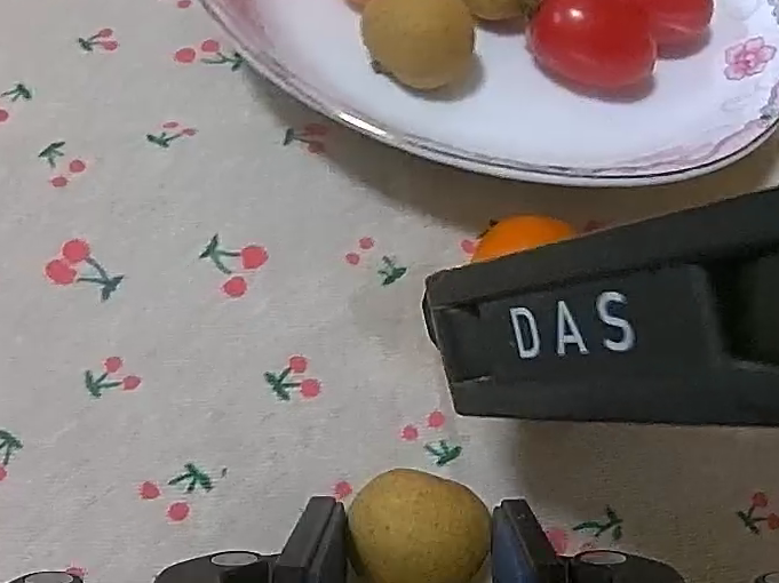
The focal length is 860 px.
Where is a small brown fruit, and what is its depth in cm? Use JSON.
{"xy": [416, 29], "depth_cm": 21.2}
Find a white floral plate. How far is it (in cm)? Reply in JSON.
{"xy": [715, 101], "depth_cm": 23.5}
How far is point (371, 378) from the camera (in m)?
0.194
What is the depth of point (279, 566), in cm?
11.5
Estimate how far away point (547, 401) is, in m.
0.129
